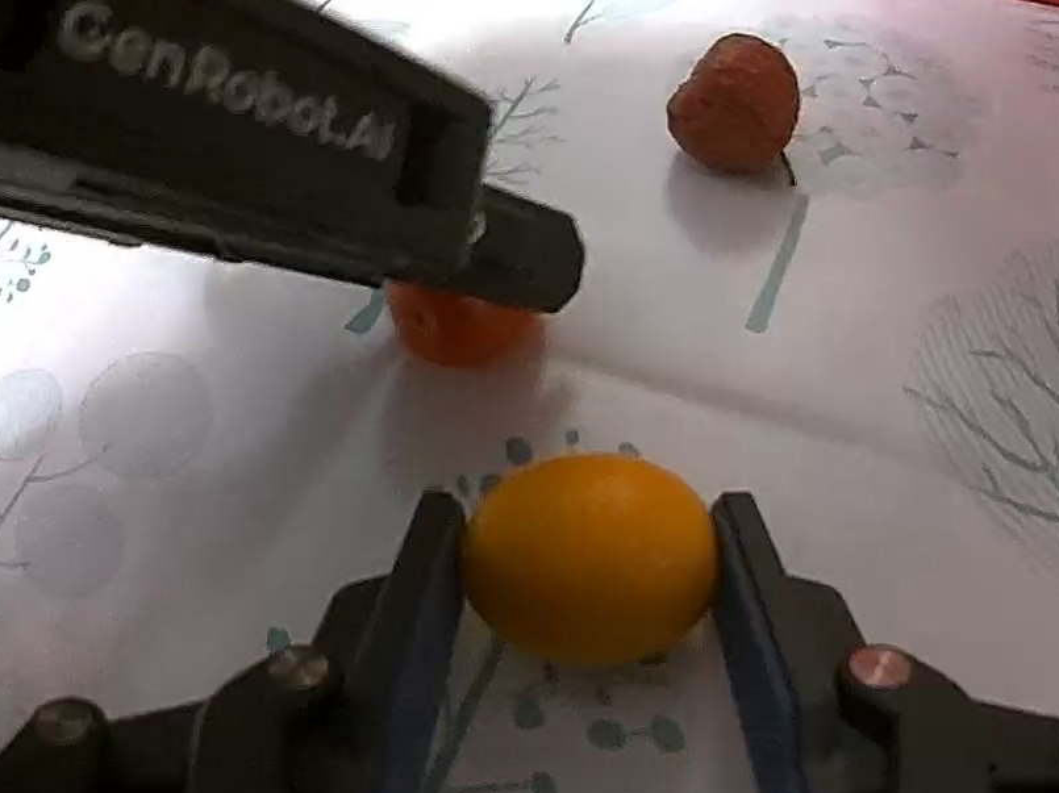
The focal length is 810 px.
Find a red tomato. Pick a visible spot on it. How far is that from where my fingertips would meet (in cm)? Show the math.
Where the fingertips would meet: at (590, 526), depth: about 12.9 cm
Red tomato: at (446, 329), depth: about 14.8 cm
Ahead = object depth - fingertip depth = 14.8 - 12.9 = 1.9 cm
Right of the fingertips: about -2.7 cm
Down from the fingertips: about -3.2 cm
Total distance = sqrt(ahead^2 + right^2 + down^2) = sqrt(1.9^2 + (-2.7)^2 + (-3.2)^2) = 4.6 cm
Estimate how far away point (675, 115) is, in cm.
18.3
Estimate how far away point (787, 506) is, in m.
0.13
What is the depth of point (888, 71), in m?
0.21
